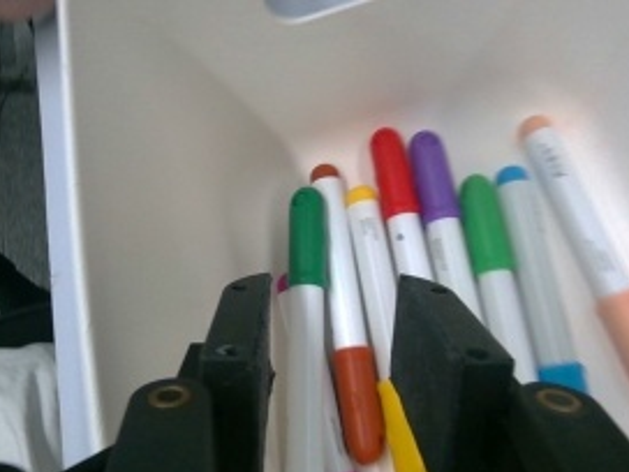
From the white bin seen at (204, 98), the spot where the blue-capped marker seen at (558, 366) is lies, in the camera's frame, 5 inches to the right, 4 inches down and 0 inches forward.
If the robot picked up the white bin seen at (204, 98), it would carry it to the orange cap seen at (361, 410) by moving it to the right in the frame.
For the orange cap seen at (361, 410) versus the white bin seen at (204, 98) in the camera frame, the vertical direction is down.
